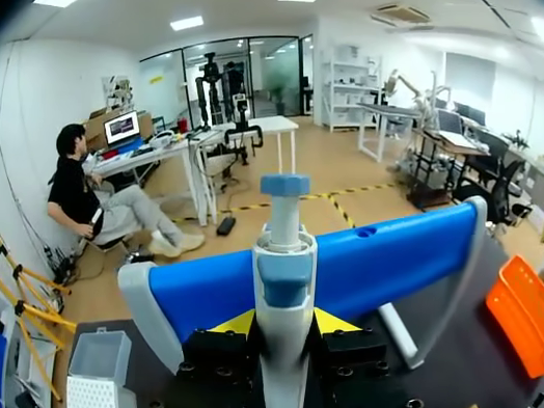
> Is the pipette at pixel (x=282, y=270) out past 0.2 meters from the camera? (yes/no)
no
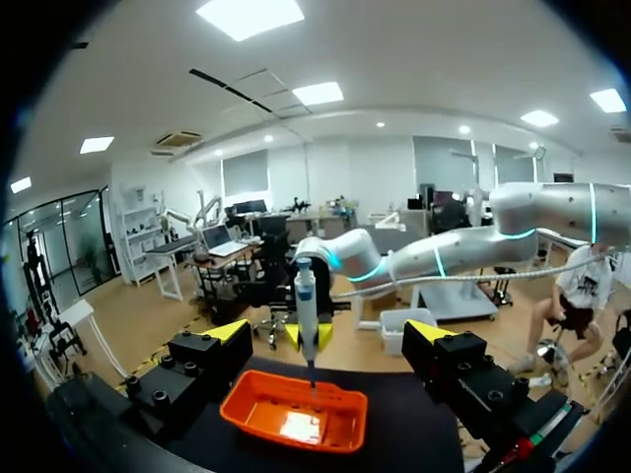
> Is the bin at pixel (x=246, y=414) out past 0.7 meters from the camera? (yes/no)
no
